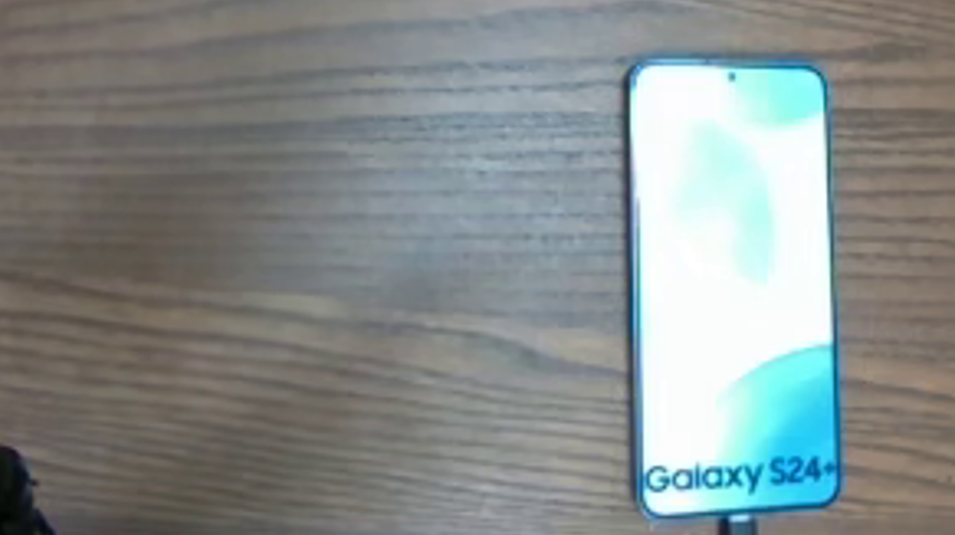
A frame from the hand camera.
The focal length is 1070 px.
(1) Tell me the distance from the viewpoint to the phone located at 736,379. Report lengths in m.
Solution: The camera is 0.371 m from the phone located at 736,379.
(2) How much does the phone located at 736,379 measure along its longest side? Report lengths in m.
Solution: That's around 0.156 m.
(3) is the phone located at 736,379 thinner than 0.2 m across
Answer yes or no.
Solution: Yes.
